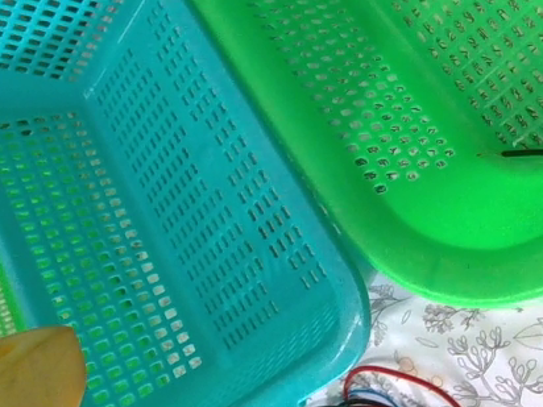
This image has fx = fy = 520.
**Question:** For reaching the green basket @ (x=425, y=15), does the blue basket @ (x=156, y=225) go up or down in the picture?
**Answer:** up

**Question:** In the photo, is the green basket @ (x=425, y=15) further right or further left than the blue basket @ (x=156, y=225)?
**Answer:** right

**Question:** Look at the green basket @ (x=425, y=15). Is the blue basket @ (x=156, y=225) closer to the camera than that, or farther?
**Answer:** farther

